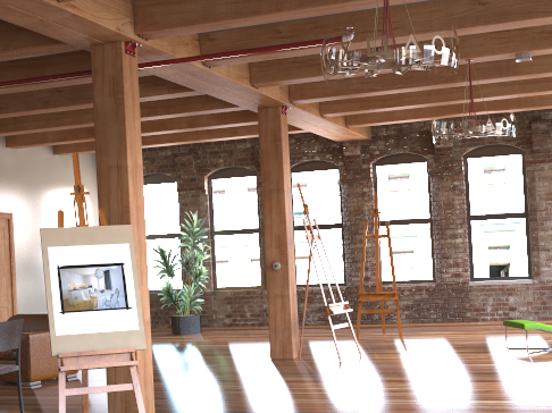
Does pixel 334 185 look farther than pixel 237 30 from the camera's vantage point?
Yes

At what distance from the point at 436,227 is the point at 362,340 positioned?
310 cm

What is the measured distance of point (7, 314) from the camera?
14.9m

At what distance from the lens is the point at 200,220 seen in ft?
55.5

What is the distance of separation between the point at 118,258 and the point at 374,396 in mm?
2819

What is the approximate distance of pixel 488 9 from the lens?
8.74 m

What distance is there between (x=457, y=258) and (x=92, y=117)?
6585 mm

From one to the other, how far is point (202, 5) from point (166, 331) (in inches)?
414

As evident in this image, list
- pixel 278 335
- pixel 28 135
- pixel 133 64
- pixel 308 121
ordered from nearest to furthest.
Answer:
pixel 133 64
pixel 278 335
pixel 308 121
pixel 28 135

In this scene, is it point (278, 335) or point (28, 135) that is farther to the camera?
point (28, 135)

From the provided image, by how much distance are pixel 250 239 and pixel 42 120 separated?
17.7ft

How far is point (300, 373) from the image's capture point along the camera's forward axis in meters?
10.7

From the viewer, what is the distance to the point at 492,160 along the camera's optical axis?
16.5 m

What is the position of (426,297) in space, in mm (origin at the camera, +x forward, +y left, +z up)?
(16587, -2418, -1485)

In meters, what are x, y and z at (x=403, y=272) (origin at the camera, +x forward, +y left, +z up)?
(16.87, -2.09, -1.10)

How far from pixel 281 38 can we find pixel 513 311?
333 inches

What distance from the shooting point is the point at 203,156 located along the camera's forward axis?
1776cm

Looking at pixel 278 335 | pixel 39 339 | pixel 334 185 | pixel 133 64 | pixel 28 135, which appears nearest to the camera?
pixel 133 64

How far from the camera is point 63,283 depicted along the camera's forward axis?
7170 millimetres

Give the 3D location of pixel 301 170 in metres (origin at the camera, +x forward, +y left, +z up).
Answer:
(17.42, -0.43, 0.61)

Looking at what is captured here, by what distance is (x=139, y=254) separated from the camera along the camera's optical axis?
817cm

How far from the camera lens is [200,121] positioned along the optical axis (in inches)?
559

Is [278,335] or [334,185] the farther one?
[334,185]
